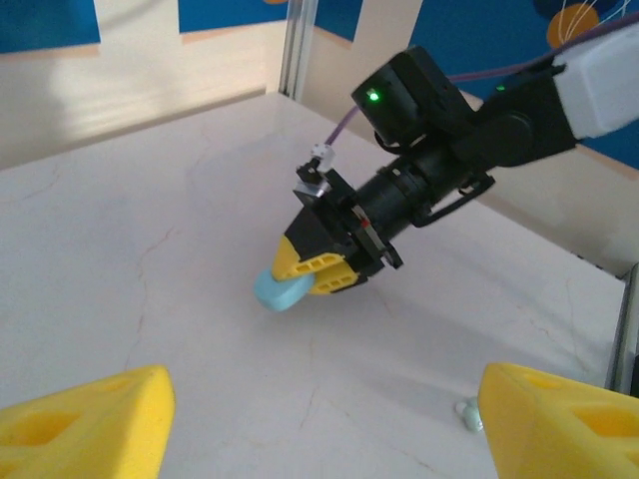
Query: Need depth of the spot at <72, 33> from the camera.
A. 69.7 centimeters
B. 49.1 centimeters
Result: B. 49.1 centimeters
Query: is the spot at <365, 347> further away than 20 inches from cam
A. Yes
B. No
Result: B. No
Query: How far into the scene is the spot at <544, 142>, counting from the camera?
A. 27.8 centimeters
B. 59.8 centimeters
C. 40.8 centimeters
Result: A. 27.8 centimeters
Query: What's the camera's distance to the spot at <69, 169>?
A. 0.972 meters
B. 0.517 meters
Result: B. 0.517 meters
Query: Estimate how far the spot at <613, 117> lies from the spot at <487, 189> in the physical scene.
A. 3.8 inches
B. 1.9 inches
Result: A. 3.8 inches
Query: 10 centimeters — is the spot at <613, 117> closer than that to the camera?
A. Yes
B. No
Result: B. No
